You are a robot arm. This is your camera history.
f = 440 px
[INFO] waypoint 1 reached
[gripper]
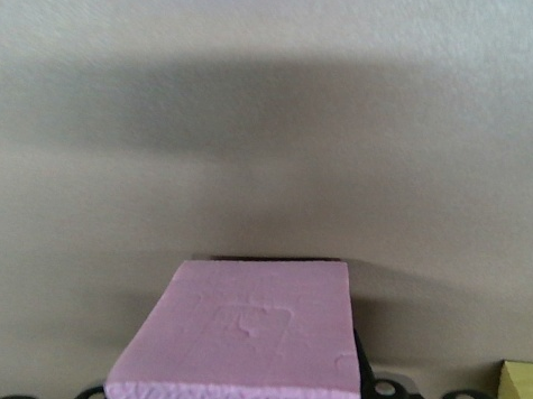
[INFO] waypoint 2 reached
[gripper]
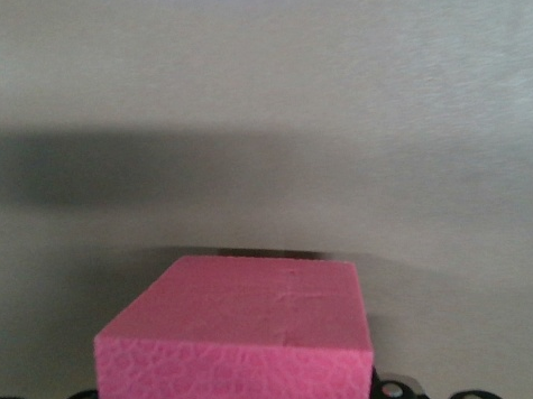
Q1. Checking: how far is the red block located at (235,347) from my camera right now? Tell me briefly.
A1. 0.090m, roughly.

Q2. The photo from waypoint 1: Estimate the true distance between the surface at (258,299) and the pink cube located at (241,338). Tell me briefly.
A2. Just about 0.018m.

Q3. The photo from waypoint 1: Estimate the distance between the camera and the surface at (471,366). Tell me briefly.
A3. The depth is 0.155m.

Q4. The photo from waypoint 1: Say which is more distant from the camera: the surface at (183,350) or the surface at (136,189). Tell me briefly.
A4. The surface at (136,189) is the farther one.

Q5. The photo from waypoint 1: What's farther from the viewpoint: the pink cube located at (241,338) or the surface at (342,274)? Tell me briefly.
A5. The surface at (342,274) is the more distant one.

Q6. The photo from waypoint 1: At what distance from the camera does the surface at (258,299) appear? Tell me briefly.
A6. 0.133m, roughly.

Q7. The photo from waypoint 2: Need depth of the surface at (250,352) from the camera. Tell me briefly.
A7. Approximately 0.090m.

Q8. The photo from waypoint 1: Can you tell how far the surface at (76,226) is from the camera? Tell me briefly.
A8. Around 0.173m.

